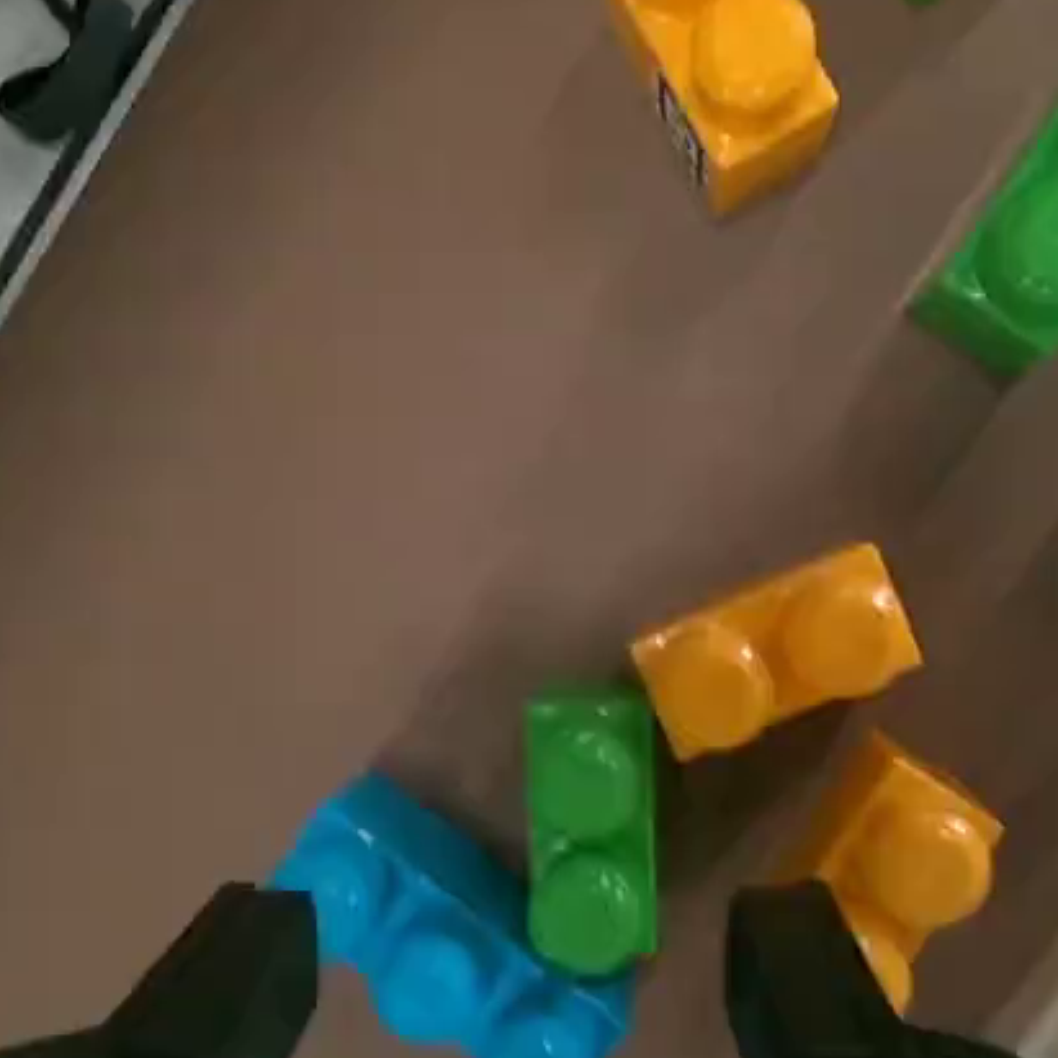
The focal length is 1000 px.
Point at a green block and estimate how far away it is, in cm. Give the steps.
Pixel: (590, 825)
Opposite edges: (529, 828), (655, 828)
Apparent span = 655 − 529 = 126 px
Real span ≈ 3.0 cm
Distance from the camera = focal length × real span / apparent span = 1000 × 3.0 / 126 = 23.8 cm
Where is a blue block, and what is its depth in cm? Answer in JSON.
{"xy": [438, 946], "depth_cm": 23.2}
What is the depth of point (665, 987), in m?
0.282
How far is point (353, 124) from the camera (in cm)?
27.3
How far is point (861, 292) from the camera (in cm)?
26.2
